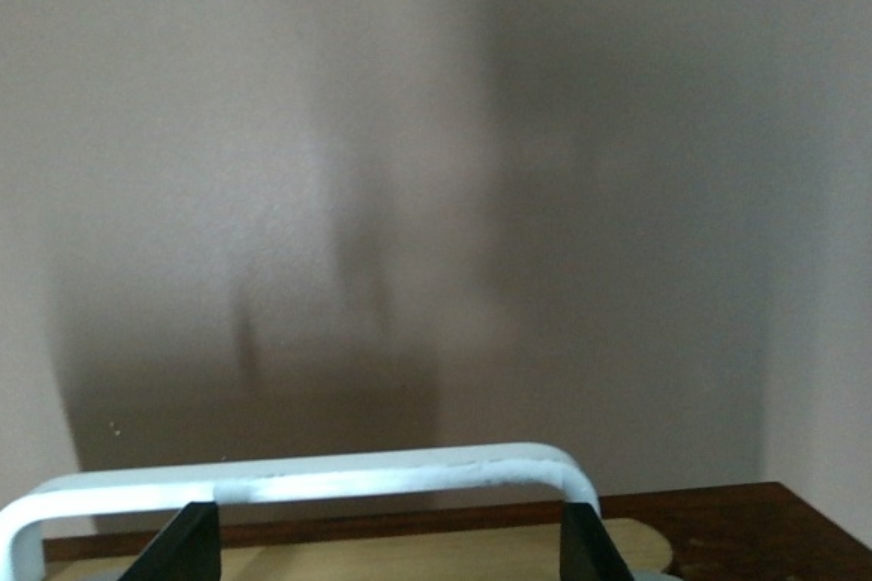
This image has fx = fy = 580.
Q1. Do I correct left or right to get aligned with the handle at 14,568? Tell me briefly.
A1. To reach the handle at 14,568, the hand has to go left.

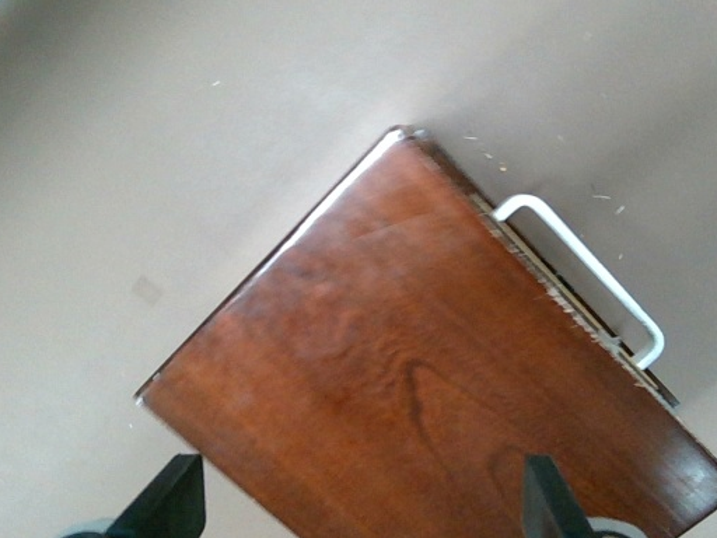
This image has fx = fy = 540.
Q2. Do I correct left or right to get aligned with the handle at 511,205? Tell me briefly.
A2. To reach the handle at 511,205, the hand has to go right.

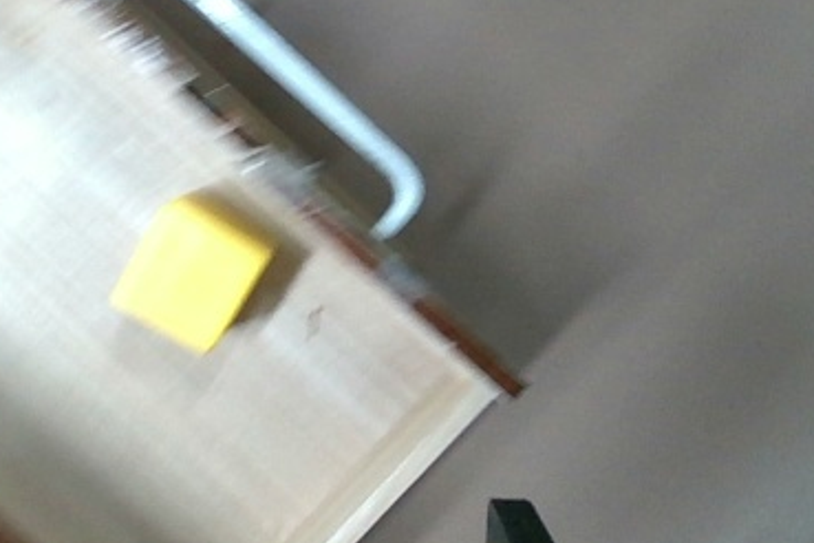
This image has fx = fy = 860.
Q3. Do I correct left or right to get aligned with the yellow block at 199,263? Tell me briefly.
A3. To reach the yellow block at 199,263, the hand has to go left.

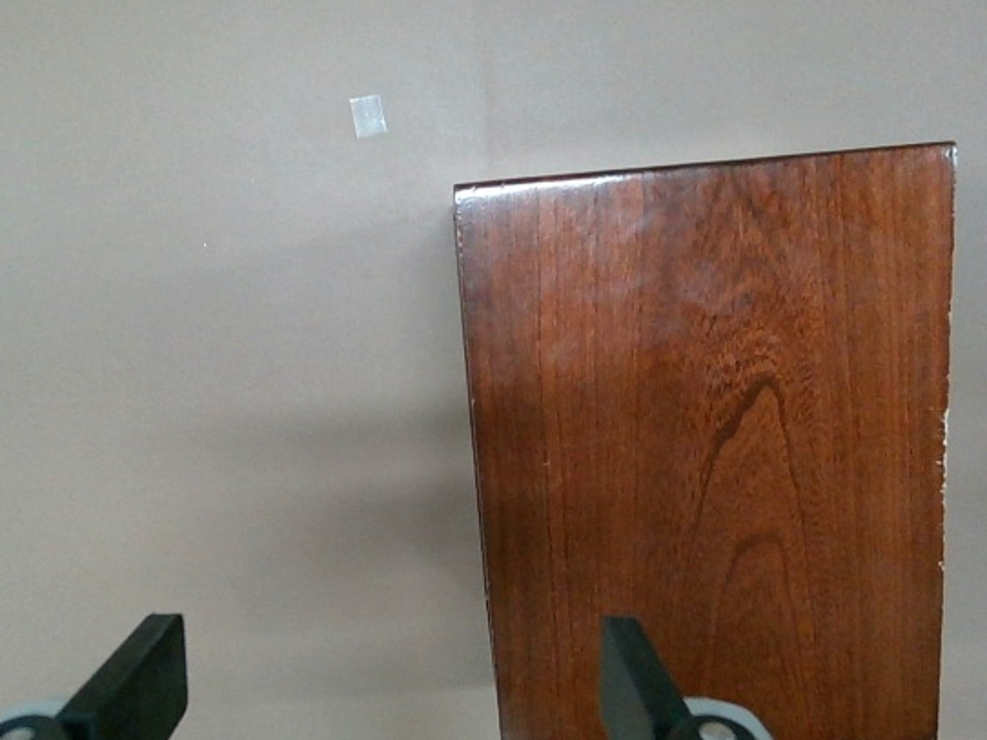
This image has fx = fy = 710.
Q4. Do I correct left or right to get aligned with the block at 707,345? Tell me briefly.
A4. To reach the block at 707,345, the hand has to go right.

